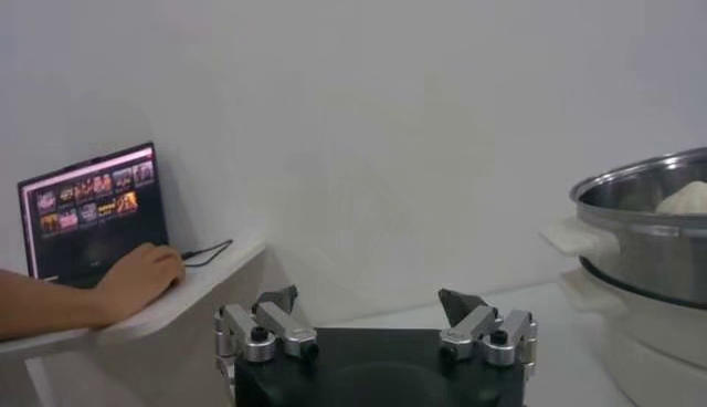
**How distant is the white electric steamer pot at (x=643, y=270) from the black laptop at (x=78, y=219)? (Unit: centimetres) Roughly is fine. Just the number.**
94

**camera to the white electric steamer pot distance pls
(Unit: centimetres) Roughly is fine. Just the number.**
30

